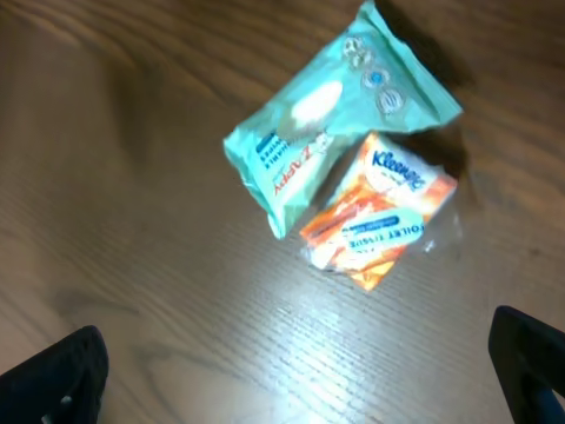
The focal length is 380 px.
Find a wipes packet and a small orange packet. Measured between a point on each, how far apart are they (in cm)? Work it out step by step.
Wipes packet: pixel (364, 90), depth: about 18.6 cm
Small orange packet: pixel (396, 190), depth: about 19.3 cm
Offset in the image plane: about 5.1 cm
Depth offset = 19.3 - 18.6 = 0.7 cm
Distance = sqrt(offset in the image plane^2 + depth offset^2) = sqrt(5.1^2 + 0.7^2) = 5.1 cm
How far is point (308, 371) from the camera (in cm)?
25.7
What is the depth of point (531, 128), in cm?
19.8
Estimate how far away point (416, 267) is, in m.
0.23
